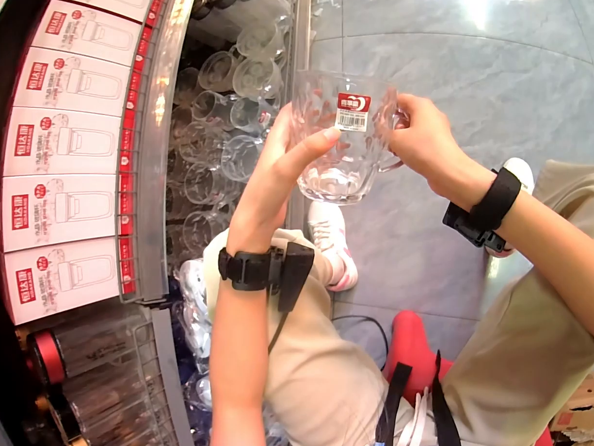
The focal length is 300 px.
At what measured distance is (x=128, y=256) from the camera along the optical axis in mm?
382

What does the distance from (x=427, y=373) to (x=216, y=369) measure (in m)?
0.414

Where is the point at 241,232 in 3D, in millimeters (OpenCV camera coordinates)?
(-49, 7, 258)

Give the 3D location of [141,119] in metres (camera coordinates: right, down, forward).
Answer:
(-0.229, -0.162, 0.383)

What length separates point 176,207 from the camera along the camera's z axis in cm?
76.3

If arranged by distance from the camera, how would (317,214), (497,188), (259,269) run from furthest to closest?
1. (317,214)
2. (259,269)
3. (497,188)

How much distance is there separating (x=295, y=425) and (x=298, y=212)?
1.635 feet

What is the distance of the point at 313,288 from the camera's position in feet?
1.270

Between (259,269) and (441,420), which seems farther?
(441,420)

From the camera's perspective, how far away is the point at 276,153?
258 mm

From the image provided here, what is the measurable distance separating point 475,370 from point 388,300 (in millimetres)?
476

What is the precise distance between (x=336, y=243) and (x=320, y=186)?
47.3 cm

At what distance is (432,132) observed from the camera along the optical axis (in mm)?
226

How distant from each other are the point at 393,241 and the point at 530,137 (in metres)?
0.514

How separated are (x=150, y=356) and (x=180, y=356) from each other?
0.269 m

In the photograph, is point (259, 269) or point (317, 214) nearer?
point (259, 269)

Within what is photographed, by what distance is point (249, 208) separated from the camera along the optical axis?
25.1 centimetres

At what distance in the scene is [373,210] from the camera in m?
0.816

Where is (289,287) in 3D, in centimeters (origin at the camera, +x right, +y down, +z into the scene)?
(-0.8, 6.6, 30.0)

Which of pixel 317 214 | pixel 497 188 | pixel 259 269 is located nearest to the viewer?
pixel 497 188

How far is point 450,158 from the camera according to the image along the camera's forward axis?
0.212 metres

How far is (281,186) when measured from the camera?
23.3cm
